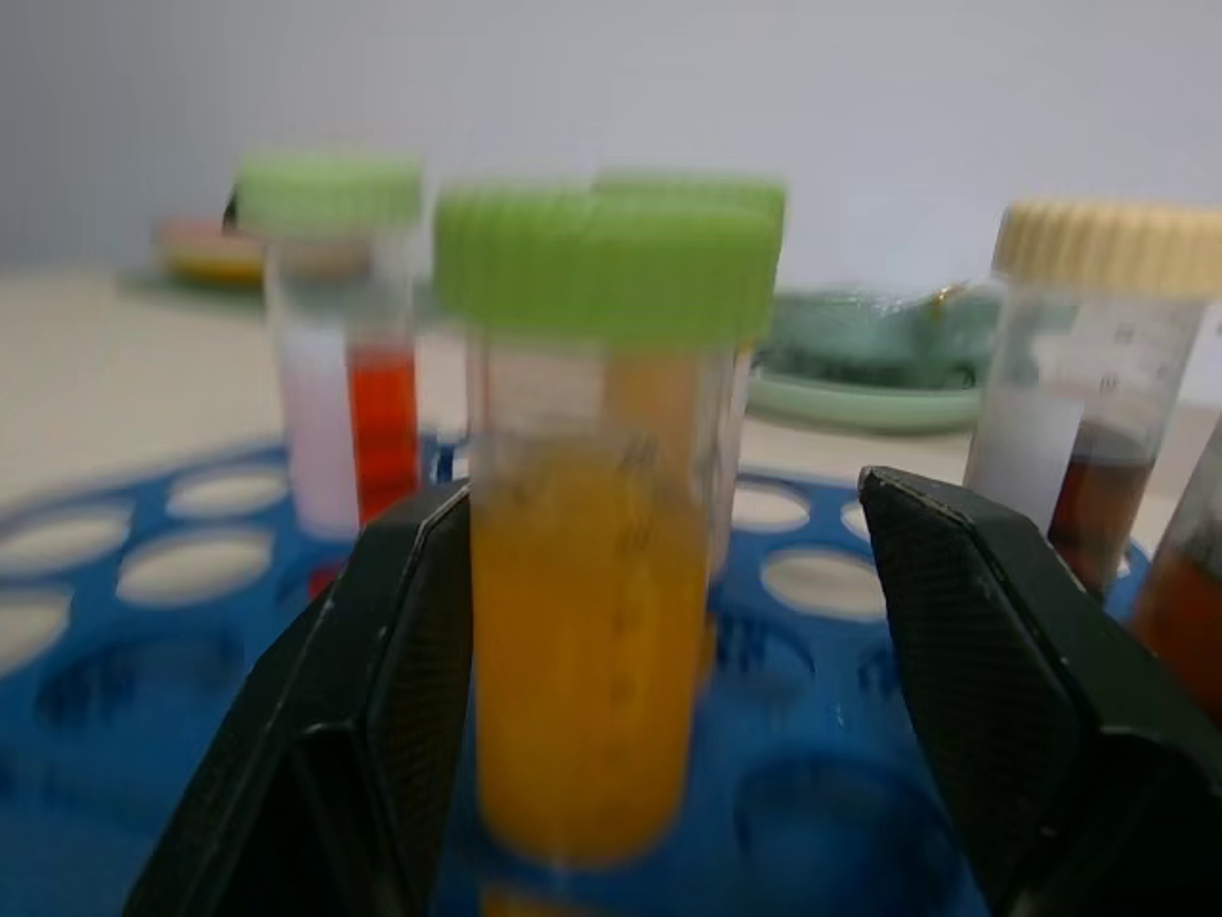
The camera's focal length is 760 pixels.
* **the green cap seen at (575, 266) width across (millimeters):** 13
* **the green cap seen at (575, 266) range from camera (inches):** 2.6
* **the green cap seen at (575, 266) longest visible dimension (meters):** 0.032
